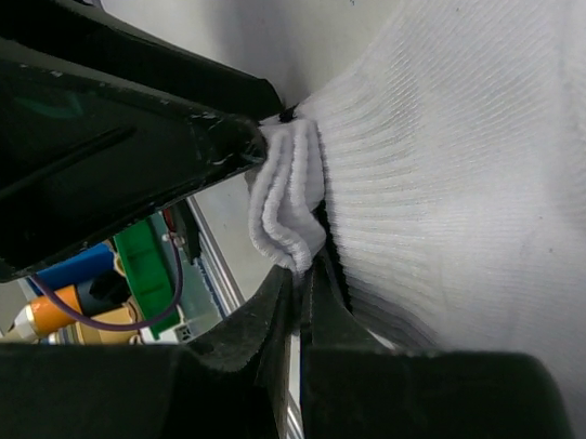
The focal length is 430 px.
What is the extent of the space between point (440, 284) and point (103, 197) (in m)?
0.10

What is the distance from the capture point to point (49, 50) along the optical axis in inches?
5.71

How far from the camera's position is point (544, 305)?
7.5 cm

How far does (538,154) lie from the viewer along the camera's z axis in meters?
0.07

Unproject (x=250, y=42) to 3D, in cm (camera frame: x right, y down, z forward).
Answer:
(-1.5, -6.4, 15.5)

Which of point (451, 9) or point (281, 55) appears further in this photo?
point (281, 55)

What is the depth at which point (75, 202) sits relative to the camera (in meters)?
0.13

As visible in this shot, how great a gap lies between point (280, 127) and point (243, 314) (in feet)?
0.20

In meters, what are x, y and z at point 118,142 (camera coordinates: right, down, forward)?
(-0.047, -0.021, 0.117)

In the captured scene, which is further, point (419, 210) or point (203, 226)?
point (203, 226)

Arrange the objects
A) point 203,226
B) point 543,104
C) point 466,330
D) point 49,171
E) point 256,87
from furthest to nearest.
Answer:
1. point 203,226
2. point 256,87
3. point 49,171
4. point 466,330
5. point 543,104

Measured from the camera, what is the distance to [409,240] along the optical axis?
10.6 centimetres

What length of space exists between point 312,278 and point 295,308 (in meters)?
0.02

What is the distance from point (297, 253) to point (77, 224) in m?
0.07

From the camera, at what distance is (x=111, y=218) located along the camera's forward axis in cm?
12.7

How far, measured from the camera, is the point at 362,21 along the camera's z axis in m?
0.10

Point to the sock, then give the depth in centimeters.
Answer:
(482,153), 7.7 centimeters

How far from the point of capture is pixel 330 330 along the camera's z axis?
84 millimetres
